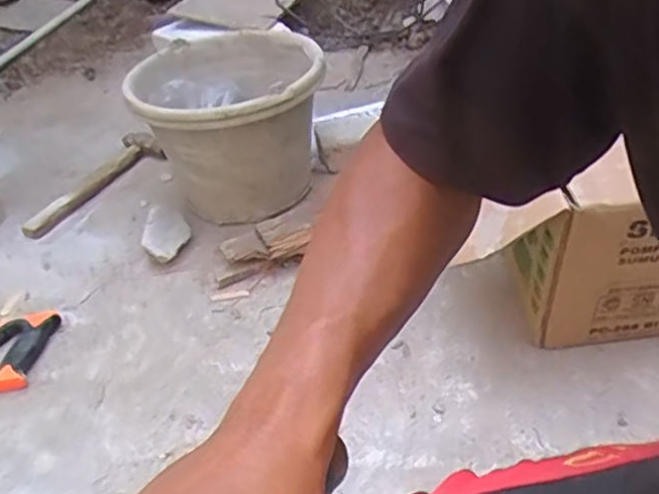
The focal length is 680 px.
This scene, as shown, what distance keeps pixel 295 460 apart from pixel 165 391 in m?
0.61

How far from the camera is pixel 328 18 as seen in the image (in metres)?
1.69

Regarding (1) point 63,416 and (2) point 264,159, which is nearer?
(1) point 63,416

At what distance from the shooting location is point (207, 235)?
1.04 meters

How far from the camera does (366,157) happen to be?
1.283ft

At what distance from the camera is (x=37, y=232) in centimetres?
109.0

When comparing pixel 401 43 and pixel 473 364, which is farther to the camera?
pixel 401 43

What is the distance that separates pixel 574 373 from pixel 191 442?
443 mm

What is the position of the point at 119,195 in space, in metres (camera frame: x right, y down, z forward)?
(-0.362, -0.090, 1.181)

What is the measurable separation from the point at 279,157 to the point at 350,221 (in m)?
0.69

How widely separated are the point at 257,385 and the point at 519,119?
180mm

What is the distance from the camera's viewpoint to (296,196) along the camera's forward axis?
1101mm

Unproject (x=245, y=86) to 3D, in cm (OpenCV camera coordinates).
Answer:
(-13.5, -26.1, 110.6)

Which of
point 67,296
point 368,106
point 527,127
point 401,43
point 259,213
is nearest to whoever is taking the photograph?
point 527,127

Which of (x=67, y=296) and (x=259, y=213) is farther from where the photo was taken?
(x=259, y=213)

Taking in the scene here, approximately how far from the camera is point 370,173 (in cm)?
38.1

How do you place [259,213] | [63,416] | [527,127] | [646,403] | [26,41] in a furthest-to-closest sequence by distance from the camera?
[26,41]
[259,213]
[63,416]
[646,403]
[527,127]

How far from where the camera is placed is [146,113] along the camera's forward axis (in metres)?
0.92

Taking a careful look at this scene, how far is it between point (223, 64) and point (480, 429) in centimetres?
70.4

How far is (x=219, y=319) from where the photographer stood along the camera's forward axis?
91.1 cm

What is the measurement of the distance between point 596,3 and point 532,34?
48 mm

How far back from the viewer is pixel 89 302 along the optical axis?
0.96 meters

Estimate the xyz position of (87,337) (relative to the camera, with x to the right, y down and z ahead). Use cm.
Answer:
(-32.2, 12.0, 90.9)
